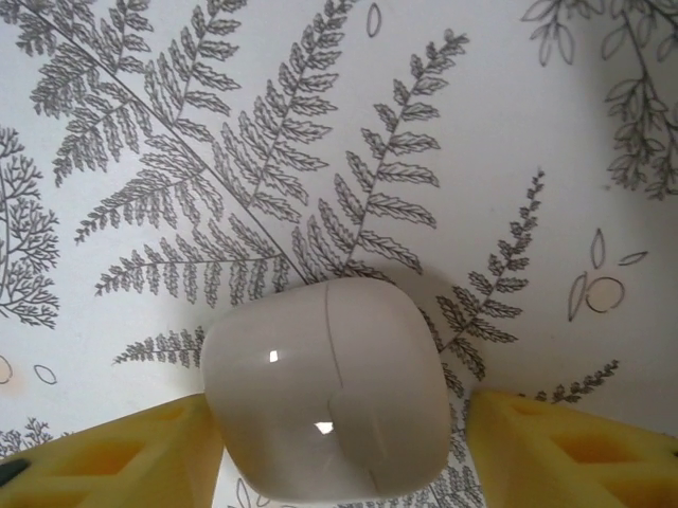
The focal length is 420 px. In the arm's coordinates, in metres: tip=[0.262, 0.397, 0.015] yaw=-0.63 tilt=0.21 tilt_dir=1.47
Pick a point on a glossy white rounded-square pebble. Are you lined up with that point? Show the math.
Glossy white rounded-square pebble: at (323, 392)
Going straight down, the gripper lands at: (347, 411)
Offset right in the image ≈ -0.003 m
Offset up in the image ≈ 0.015 m
Image right, in the arm's axes = (cos(yaw), sin(yaw)) = (cos(-0.63), sin(-0.63)) = (0.808, -0.589)
Image up, in the arm's axes = (-sin(yaw), cos(yaw)) = (0.589, 0.808)
Move = offset right × image right + offset up × image up = -0.003 × (0.808, -0.589) + 0.015 × (0.589, 0.808) = (0.006, 0.014) m
Goal = tip + move = (0.262, 0.397) + (0.006, 0.014) = (0.268, 0.411) m
Length of the move = √(0.006² + 0.014²) = 0.015 m
Lined up (within 0.02 m)? 0.015 < 0.02, so yes
